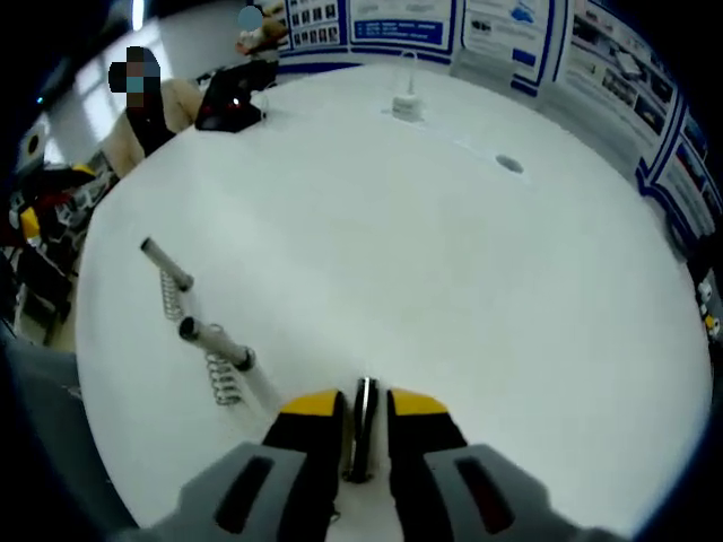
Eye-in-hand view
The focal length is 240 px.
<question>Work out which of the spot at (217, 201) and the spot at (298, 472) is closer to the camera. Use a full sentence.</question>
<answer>Comparing the spot at (217, 201) and the spot at (298, 472), the smaller distance from the camera belongs to the spot at (298, 472).</answer>
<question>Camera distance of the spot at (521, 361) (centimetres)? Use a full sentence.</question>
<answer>In camera coordinates, the spot at (521, 361) has a depth of 12.6 cm.</answer>
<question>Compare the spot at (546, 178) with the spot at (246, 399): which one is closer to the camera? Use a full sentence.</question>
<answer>In the comparison between the spot at (546, 178) and the spot at (246, 399), the closer to the camera is the spot at (246, 399).</answer>
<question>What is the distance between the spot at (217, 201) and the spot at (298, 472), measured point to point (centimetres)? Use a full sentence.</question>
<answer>The vector from the spot at (217, 201) to the spot at (298, 472) has a length of 25.6 cm.</answer>
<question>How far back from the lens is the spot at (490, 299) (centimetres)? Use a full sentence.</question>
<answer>In this image, the depth of the spot at (490, 299) is roughly 15.0 cm.</answer>
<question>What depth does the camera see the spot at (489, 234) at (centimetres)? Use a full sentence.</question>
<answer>Measured from the camera, the spot at (489, 234) is 18.0 cm away.</answer>
